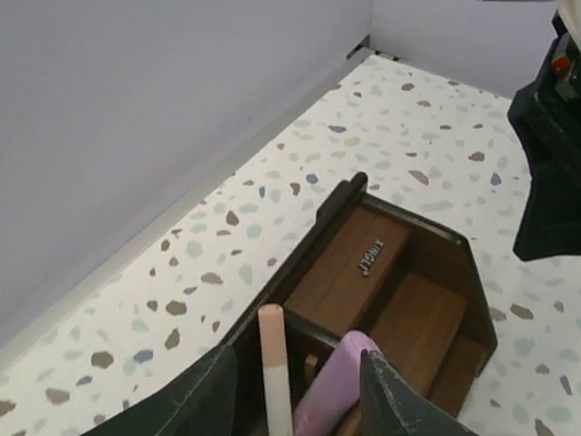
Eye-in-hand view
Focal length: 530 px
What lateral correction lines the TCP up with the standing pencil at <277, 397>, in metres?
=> Left: 0.016 m.
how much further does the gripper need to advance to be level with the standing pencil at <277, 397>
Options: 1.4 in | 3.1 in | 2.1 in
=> 2.1 in
